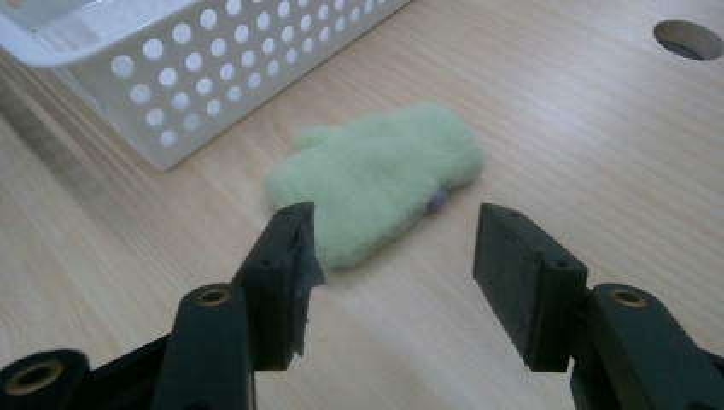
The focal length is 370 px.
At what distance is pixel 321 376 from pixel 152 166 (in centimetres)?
15.5

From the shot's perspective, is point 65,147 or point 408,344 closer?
point 408,344

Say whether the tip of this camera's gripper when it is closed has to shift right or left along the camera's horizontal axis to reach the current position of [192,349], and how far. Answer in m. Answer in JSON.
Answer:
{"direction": "left", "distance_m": 0.034}

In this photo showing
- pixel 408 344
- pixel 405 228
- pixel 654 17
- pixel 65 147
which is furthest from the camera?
pixel 654 17

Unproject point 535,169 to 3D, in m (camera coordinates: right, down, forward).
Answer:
(0.101, -0.020, 0.215)

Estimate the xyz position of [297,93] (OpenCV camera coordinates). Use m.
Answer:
(-0.042, -0.075, 0.249)

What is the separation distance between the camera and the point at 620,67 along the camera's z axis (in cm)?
26.0

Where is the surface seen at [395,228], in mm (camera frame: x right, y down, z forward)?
(17, 12, 185)

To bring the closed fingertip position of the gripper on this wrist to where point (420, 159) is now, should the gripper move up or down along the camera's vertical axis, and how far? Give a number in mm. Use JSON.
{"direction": "up", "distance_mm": 31}

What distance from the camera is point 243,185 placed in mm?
211

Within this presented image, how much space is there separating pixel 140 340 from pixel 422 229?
14.4 cm

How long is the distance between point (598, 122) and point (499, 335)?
157mm

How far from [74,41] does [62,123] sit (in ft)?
0.274

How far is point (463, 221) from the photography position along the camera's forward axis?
19.9 centimetres

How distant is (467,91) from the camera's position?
0.816ft

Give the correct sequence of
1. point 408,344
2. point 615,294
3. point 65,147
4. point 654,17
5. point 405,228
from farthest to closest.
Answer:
point 654,17
point 65,147
point 405,228
point 408,344
point 615,294

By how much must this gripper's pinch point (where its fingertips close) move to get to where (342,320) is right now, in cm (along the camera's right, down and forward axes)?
(-1.8, 4.7, 6.0)

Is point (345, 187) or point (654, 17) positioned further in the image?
point (654, 17)

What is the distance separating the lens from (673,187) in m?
0.209

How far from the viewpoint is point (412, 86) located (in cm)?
25.2

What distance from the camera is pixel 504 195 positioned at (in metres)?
0.207

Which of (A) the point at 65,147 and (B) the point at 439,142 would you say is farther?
(A) the point at 65,147

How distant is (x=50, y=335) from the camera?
0.555 ft

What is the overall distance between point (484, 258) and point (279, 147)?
158 mm

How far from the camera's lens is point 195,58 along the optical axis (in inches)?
7.19

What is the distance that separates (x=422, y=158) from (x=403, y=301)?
75 mm

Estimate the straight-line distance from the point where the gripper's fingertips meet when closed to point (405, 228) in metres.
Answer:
0.080
